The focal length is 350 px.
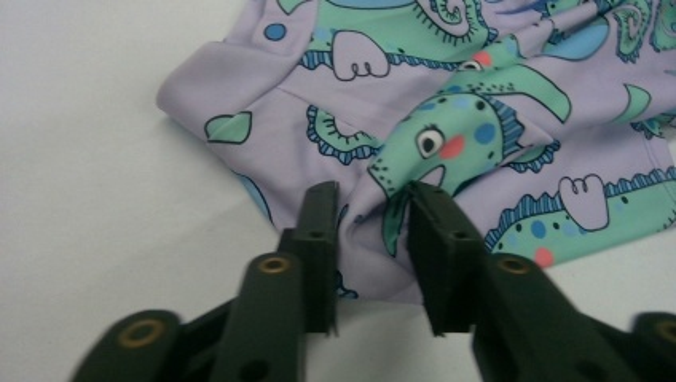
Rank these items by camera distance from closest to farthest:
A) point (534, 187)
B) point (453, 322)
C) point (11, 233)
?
point (453, 322) < point (11, 233) < point (534, 187)

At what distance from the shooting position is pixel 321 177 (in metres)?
0.101

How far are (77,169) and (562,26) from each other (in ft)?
0.667

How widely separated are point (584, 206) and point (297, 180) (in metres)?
0.104

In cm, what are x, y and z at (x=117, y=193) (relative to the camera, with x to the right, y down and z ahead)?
(-6.6, 0.1, 10.3)

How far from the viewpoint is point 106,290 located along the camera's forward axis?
0.303 ft

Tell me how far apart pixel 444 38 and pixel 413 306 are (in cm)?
10.7

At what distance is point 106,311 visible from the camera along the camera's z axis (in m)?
0.091

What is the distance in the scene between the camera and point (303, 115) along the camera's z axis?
4.24 inches

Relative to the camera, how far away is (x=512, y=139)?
11.3 cm

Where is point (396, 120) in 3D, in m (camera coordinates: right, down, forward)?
(0.020, -0.025, 0.119)

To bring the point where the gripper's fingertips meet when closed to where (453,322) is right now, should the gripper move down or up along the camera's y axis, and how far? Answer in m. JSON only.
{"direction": "down", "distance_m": 0.020}

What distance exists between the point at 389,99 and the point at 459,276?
7.3 cm

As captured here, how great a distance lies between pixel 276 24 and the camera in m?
0.125

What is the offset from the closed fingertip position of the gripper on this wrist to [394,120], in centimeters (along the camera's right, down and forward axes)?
(1.0, -3.2, 0.6)

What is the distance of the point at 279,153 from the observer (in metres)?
0.100

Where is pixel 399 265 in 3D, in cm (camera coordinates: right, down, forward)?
(1.7, 2.0, 9.5)

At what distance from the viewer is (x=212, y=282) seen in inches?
3.88

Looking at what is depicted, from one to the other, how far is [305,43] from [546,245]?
0.106 m

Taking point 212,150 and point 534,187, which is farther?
point 534,187

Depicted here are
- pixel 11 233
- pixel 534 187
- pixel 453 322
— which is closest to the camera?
pixel 453 322

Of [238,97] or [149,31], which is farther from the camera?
[149,31]

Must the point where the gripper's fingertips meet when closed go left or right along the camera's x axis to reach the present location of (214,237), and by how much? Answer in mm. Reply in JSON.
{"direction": "left", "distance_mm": 47}

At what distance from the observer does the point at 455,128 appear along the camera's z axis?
103mm

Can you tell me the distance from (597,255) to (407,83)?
0.088m

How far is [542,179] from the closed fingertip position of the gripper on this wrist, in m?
0.066

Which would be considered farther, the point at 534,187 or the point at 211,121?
the point at 534,187
